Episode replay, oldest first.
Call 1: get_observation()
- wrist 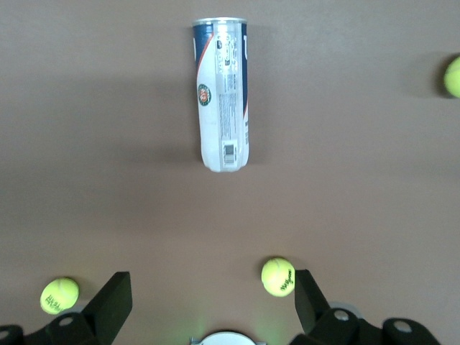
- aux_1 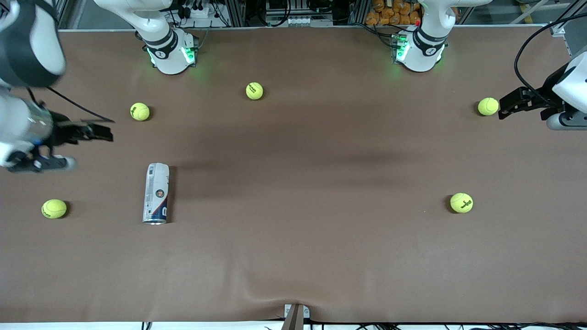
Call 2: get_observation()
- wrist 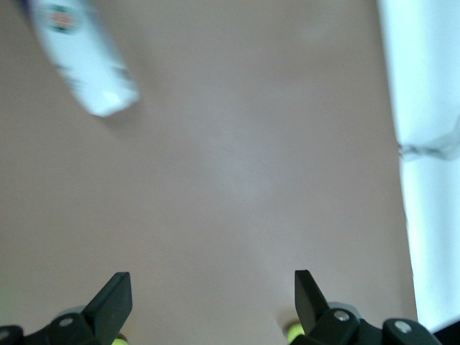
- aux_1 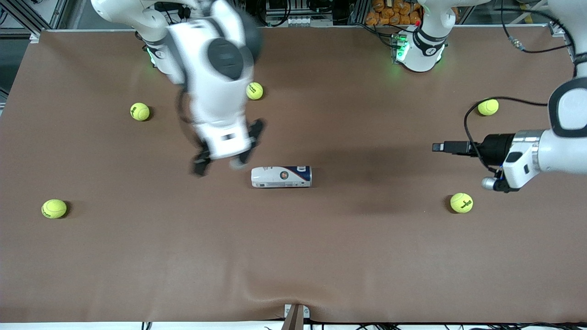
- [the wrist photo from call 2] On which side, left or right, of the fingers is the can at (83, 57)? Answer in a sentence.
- To center on the can at (83, 57), the arm must translate left.
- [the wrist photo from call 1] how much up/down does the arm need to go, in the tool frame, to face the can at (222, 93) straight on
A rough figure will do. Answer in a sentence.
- The gripper-frame vertical offset from the gripper line to the can at (222, 93) comes out to 14cm up.
